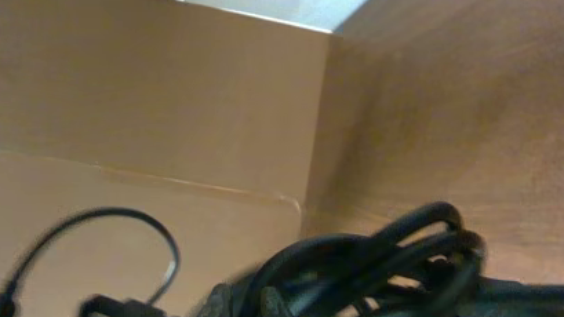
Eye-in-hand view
Out of pixel 363,97 and pixel 203,243, which is closer in? Answer: pixel 363,97
Depth to pixel 465,104, please. Roughly is fine. Answer: 0.52 m
what depth is pixel 283,51 at
Roughly is fine. Answer: 1.03 m
So how far is pixel 269,150 from pixel 253,82? Roughly is fine. Answer: 0.16 m
depth of pixel 269,150
Roughly is fine. Answer: 1.01 m
How far off is pixel 13,244 from whoever took this picture? Roughly is fine. Answer: 0.87 m
Pixel 363,97 and pixel 203,243: distance? Roughly is fine. Answer: 0.46 m
What is the Euclidean distance between pixel 13,244 and pixel 465,104? Roughly is fine. Answer: 0.86 m
